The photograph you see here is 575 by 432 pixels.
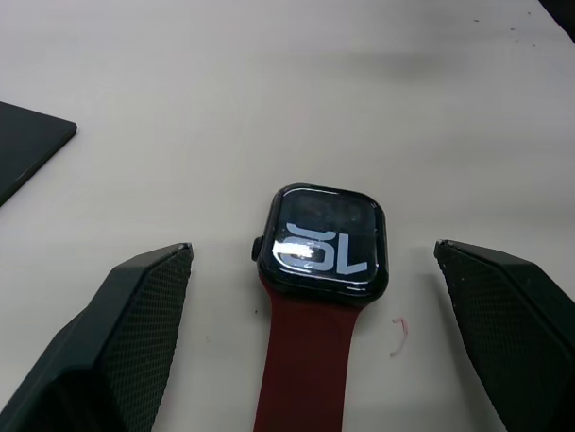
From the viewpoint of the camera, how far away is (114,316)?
0.06m

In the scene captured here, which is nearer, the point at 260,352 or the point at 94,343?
the point at 94,343

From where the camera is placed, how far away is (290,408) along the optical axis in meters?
0.08

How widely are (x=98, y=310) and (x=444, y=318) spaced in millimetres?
86

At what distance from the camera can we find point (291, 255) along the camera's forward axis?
93 millimetres

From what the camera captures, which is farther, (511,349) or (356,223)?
(356,223)

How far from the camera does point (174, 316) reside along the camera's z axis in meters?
0.08

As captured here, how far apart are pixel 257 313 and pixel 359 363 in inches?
1.14

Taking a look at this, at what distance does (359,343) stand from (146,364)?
53mm

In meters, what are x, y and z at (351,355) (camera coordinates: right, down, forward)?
(0.016, 0.035, 0.094)

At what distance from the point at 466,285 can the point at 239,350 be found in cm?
5.7

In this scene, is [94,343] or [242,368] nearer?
[94,343]

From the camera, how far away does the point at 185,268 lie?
0.09 metres

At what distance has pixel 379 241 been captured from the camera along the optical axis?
0.10m

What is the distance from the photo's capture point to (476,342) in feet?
0.27

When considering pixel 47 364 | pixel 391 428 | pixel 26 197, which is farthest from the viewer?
pixel 26 197

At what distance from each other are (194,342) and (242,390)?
0.02 meters

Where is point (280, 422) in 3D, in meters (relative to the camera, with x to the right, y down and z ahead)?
(-0.002, 0.045, 0.081)

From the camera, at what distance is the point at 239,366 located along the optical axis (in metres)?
0.09

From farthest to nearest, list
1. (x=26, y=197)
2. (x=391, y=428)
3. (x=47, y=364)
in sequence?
(x=26, y=197) > (x=391, y=428) > (x=47, y=364)

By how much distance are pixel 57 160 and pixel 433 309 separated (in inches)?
5.31

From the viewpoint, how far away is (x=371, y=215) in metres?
0.10

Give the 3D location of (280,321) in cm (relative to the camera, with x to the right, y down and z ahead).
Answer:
(-0.2, 2.6, 9.1)
